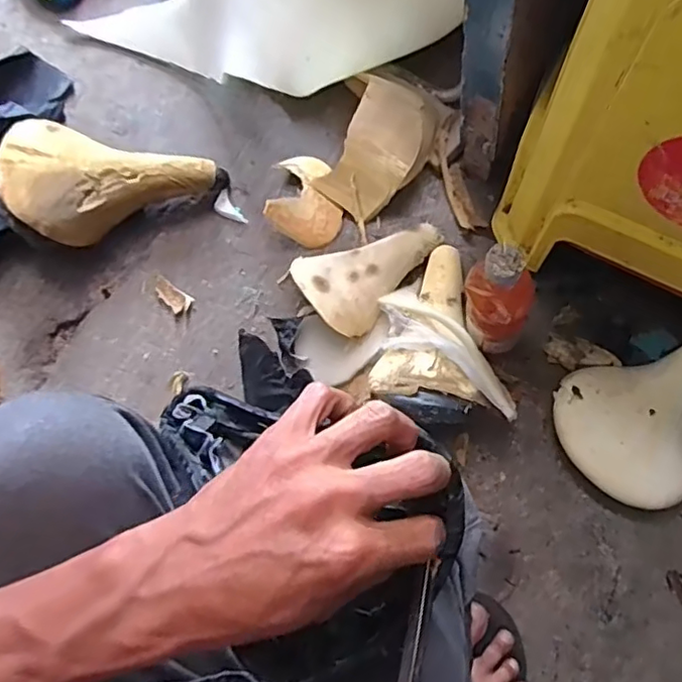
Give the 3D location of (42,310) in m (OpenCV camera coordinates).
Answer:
(-0.349, -0.039, 0.813)

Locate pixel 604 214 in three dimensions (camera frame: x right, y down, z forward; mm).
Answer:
(261, -125, 541)

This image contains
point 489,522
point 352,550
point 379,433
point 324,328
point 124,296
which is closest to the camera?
point 352,550

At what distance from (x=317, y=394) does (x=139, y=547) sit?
4.01 inches

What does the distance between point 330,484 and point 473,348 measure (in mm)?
391

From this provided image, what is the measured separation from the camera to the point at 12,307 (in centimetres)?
81.9

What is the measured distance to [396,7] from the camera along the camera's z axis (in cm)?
72.0

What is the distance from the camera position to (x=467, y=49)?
0.57m

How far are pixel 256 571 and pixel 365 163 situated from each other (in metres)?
0.56

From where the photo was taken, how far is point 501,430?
68.1 centimetres

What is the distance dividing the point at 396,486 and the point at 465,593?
177 millimetres

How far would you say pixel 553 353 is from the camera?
2.220 feet

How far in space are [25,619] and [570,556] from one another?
21.02 inches

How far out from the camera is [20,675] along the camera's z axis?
0.29 m

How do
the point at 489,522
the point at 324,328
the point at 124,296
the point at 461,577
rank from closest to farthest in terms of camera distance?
the point at 461,577
the point at 489,522
the point at 324,328
the point at 124,296

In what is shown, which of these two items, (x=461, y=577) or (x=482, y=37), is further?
(x=482, y=37)

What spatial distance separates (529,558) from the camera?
0.64m

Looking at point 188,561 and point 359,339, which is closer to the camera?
point 188,561

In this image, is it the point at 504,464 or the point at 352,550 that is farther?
the point at 504,464

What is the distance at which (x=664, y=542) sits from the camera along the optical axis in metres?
0.61

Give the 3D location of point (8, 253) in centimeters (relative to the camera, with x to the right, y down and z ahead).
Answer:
(-38.9, -10.8, 81.8)

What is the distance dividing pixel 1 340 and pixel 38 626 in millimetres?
604

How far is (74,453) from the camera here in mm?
377
